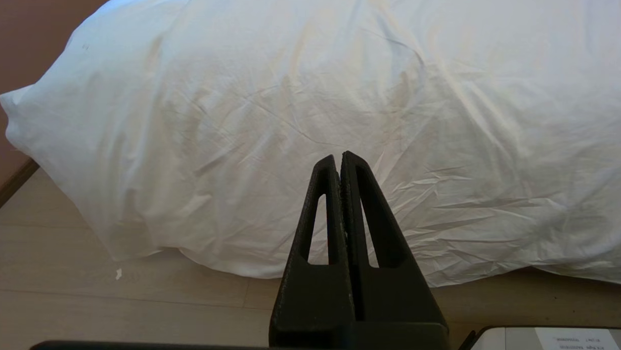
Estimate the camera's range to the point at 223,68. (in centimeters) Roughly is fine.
44 cm.
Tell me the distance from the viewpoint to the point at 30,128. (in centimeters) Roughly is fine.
52 cm.
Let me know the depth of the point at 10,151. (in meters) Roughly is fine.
1.10 m.
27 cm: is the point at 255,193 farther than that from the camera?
Yes.
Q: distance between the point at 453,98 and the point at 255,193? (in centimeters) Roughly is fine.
29 cm.
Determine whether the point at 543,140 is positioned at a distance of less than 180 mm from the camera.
No.
